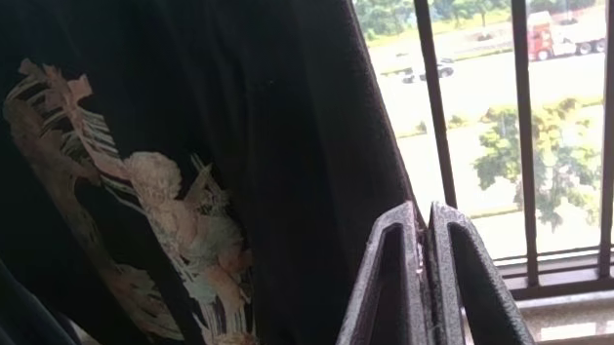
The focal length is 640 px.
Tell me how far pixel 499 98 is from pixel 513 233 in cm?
28.3

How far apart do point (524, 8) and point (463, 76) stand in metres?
0.130

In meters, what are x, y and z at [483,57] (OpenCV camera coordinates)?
(0.256, -0.168, 0.928)

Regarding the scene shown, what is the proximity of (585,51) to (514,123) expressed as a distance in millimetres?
147

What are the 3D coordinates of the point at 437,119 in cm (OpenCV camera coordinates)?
(19.9, -8.2, 97.7)

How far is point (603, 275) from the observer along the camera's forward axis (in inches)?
43.47

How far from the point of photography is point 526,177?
3.328 feet

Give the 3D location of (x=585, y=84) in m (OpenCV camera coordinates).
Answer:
(0.415, -0.133, 0.937)

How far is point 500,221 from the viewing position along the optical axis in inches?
43.67

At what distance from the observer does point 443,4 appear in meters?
0.890

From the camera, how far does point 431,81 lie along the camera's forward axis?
94.4 cm

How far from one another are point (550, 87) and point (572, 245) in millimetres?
346

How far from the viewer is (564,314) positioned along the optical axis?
1.125 metres

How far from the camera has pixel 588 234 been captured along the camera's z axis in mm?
1113

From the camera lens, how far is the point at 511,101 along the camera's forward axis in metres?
0.965

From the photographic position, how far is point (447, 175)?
103.2 cm
